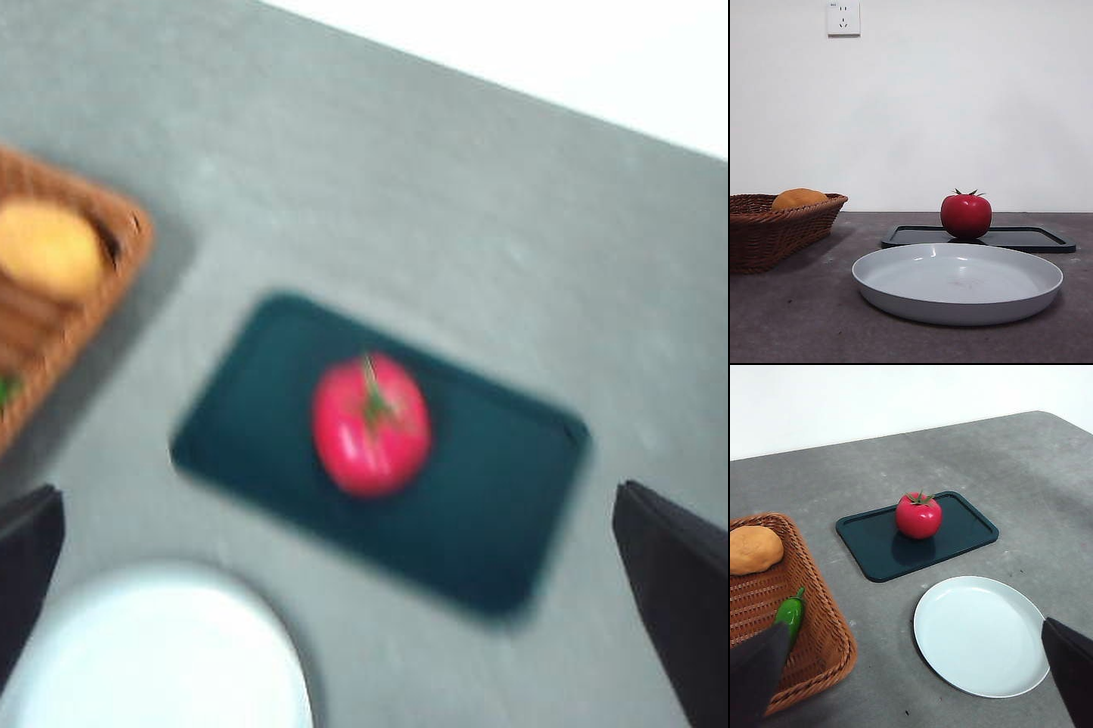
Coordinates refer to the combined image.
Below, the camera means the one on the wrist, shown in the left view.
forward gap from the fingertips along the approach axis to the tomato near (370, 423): 30.5 cm
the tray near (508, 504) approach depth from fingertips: 32.5 cm
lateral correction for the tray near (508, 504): right
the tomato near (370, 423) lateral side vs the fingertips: right
